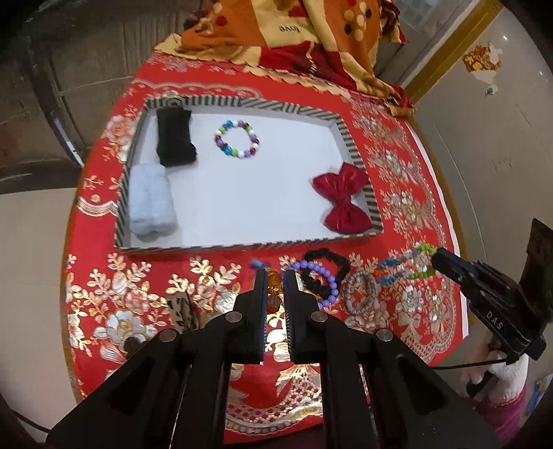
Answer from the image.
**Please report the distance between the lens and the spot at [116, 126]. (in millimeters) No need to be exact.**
234

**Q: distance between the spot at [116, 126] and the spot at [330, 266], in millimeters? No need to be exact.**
379

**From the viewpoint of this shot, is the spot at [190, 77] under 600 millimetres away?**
Yep

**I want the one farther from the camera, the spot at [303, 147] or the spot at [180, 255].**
spot at [303, 147]

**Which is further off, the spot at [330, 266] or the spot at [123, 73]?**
spot at [123, 73]

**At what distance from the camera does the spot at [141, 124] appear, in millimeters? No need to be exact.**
231

